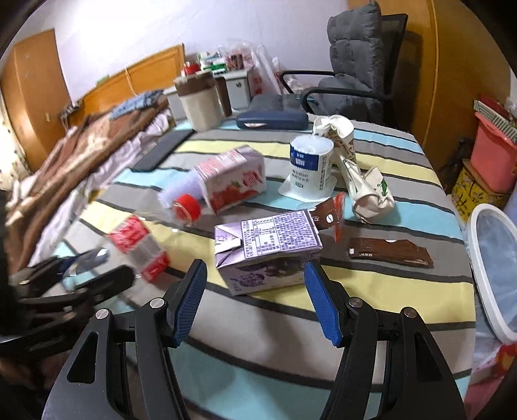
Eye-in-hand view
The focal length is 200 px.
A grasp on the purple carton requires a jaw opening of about 6.8 centimeters.
